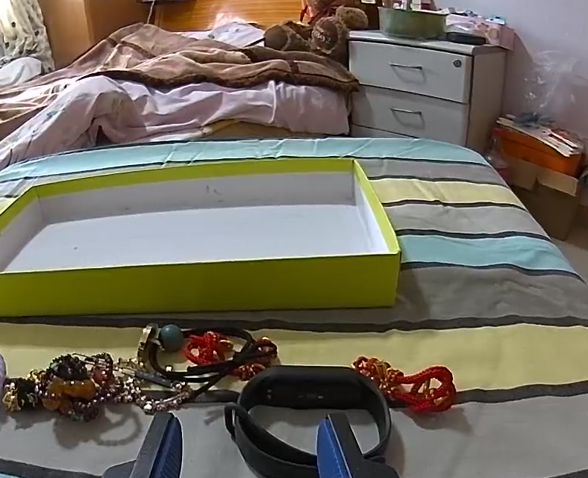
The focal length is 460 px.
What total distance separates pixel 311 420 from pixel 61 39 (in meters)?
2.911

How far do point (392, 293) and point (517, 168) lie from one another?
132.5 centimetres

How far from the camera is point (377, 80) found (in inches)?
52.43

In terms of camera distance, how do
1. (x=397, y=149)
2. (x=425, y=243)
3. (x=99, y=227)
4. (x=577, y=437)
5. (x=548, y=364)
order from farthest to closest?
1. (x=397, y=149)
2. (x=99, y=227)
3. (x=425, y=243)
4. (x=548, y=364)
5. (x=577, y=437)

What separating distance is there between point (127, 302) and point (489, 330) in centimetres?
20.0

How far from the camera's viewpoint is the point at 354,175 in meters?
0.364

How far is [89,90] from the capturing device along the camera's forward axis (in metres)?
0.845

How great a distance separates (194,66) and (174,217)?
38.85 inches

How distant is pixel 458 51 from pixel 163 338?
1207 millimetres

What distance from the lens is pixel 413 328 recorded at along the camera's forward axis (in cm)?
23.6

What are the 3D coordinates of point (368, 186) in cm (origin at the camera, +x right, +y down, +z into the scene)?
(5.3, -3.8, 32.3)

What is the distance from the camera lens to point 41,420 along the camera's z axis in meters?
0.178

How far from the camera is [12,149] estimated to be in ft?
2.299

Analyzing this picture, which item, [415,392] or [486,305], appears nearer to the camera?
[415,392]

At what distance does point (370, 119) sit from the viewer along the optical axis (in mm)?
1414

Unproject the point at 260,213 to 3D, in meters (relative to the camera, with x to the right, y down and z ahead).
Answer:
(-0.025, -0.019, 0.351)

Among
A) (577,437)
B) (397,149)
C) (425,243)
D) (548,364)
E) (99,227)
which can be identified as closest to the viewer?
(577,437)

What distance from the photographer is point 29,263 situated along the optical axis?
29.8 cm

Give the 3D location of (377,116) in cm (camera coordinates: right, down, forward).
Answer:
(26.3, -38.6, 139.5)

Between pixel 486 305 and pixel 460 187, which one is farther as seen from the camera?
pixel 460 187

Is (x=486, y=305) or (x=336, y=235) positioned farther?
(x=336, y=235)

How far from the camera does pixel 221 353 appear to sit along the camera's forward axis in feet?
0.678

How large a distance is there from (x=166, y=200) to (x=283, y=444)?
0.258m
